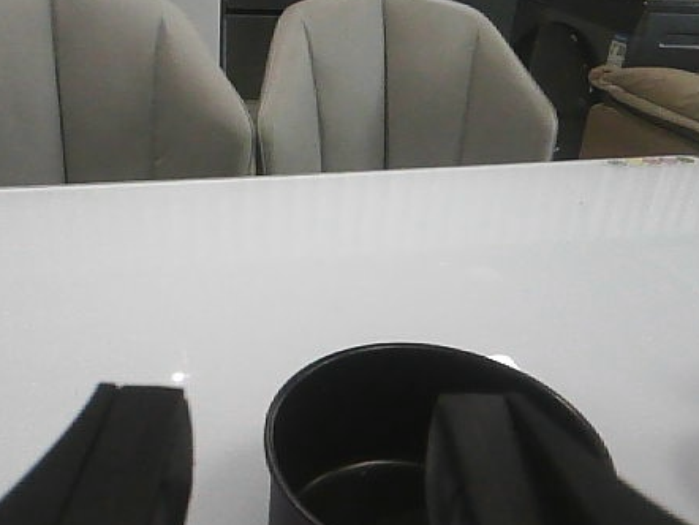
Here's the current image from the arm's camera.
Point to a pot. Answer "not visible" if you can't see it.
<394, 498>

